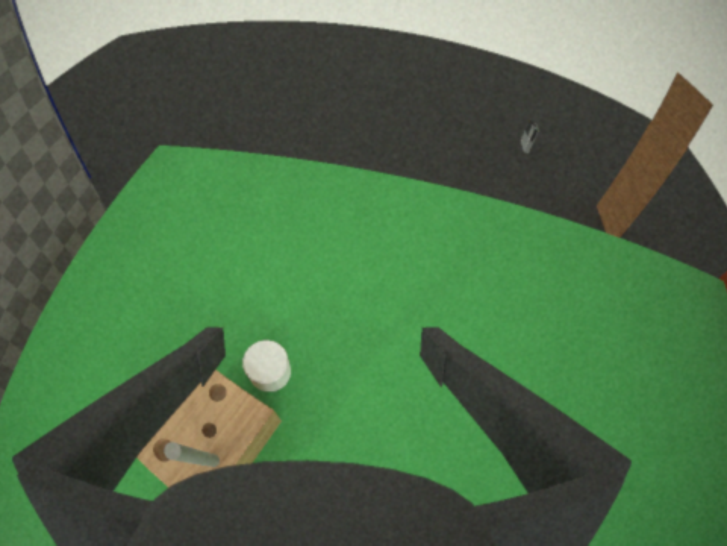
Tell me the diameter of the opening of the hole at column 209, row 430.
~0.4 inches.
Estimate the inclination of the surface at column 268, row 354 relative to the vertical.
~90 deg.
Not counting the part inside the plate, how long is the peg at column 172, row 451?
~2.7 inches.
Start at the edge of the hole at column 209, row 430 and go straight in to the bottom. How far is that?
~0.5 inches.
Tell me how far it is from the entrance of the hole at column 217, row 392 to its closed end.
~0.3 inches.
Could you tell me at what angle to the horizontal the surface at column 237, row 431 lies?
~0 deg.
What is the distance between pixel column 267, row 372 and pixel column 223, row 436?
~2.4 inches.
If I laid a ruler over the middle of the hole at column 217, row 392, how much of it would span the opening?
~0.5 inches.
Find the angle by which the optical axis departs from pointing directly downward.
~34 deg.
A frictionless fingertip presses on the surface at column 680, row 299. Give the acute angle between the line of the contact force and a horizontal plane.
~90 deg.
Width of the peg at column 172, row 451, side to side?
~0.4 inches.
